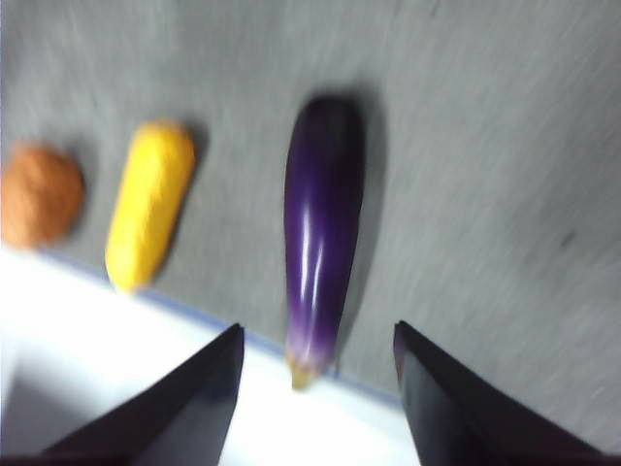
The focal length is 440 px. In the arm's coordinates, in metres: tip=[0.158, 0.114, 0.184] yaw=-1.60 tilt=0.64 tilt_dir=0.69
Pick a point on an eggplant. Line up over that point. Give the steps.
Eggplant: at (322, 234)
Going straight down, the gripper lands at: (435, 303)
Error right in the picture ≈ -0.055 m
Error up in the picture ≈ 0.040 m
Picture right, in the arm's axes = (cos(yaw), sin(yaw)) = (cos(-1.60), sin(-1.60)) = (-0.029, -1.000)
Picture up, in the arm's axes = (-sin(yaw), cos(yaw)) = (1.000, -0.029)
Move = error right * picture right + error up * picture up = -0.055 * (-0.029, -1.000) + 0.040 * (1.000, -0.029) = (0.042, 0.054) m
Target = tip + move = (0.158, 0.114) + (0.042, 0.054) = (0.200, 0.168) m
Length of the move = sqrt(0.042^2 + 0.054^2) = 0.068 m
Lined up before the move (within 0.02 m)? 0.068 >= 0.02, so no
